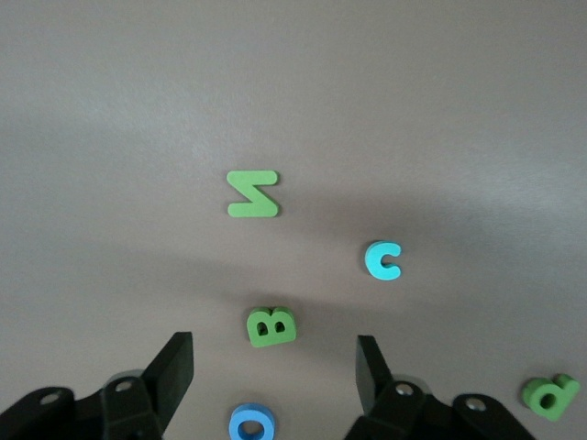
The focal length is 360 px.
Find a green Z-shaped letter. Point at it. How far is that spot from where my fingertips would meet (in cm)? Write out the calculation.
Where the fingertips would meet: at (274, 358), depth ≈ 16.4 cm
Green Z-shaped letter: at (245, 182), depth ≈ 22.5 cm
Forward = object depth − fingertip depth = 22.5 − 16.4 = 6.1 cm
Right of the fingertips ≈ -2.2 cm
Down from the fingertips ≈ -8.8 cm
Distance = √(forward² + right² + down²) = √(6.1² + (-2.2)² + (-8.8)²) = 10.9 cm
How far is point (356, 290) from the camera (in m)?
0.239
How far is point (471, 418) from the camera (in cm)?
9.6
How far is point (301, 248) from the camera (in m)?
0.236
